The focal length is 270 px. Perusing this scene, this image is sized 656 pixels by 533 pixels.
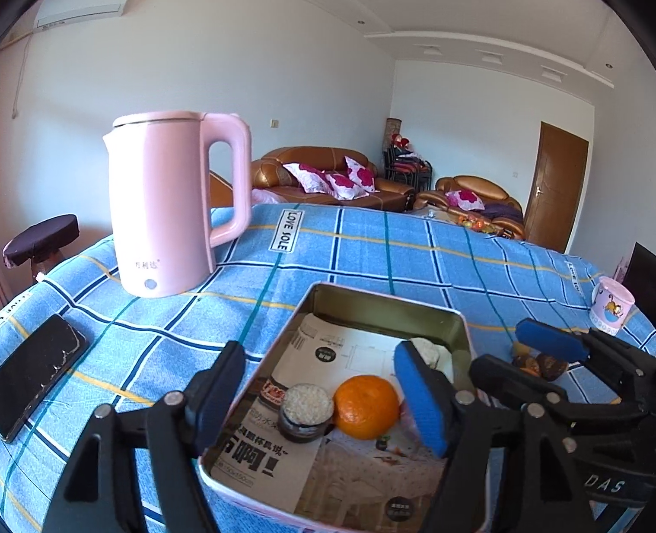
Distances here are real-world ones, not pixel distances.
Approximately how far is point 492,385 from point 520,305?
1.071 ft

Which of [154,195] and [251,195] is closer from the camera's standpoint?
[154,195]

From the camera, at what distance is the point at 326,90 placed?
109.97 inches

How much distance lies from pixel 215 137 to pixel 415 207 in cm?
327.3

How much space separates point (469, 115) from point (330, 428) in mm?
4594

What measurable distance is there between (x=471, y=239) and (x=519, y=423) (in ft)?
1.400

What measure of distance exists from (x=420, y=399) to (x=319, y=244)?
1.040 ft

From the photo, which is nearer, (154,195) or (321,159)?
(154,195)

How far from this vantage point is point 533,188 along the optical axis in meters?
3.027

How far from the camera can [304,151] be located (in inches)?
104.88

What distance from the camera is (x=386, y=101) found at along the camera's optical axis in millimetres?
3829

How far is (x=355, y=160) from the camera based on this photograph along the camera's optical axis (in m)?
3.187

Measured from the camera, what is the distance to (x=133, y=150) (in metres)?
0.201

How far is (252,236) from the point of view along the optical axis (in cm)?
39.6

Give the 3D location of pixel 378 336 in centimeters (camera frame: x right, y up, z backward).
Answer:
(5.1, -6.9, -25.5)

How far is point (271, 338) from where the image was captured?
237 mm

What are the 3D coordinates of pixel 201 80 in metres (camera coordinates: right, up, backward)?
(-1.054, 1.606, -1.653)

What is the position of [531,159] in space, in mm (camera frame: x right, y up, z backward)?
(3114, 1664, -2898)

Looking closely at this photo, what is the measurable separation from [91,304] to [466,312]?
47.0cm

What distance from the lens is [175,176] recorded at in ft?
0.787

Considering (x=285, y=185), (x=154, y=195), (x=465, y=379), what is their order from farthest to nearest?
1. (x=285, y=185)
2. (x=154, y=195)
3. (x=465, y=379)

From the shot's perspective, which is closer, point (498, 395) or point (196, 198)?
point (498, 395)

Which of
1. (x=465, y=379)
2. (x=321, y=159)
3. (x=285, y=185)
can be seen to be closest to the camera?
(x=465, y=379)
